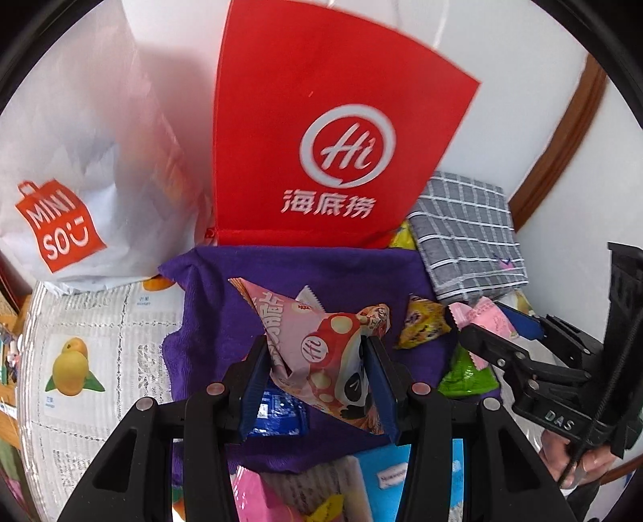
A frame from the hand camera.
Checking: how far is pixel (140, 288) from my camera right now?
Roughly 22.3 cm.
what depth is pixel (512, 362) at
Roughly 10.8 cm.
the camera and pixel (320, 124) less than 7 cm apart? (Y/N)
N.
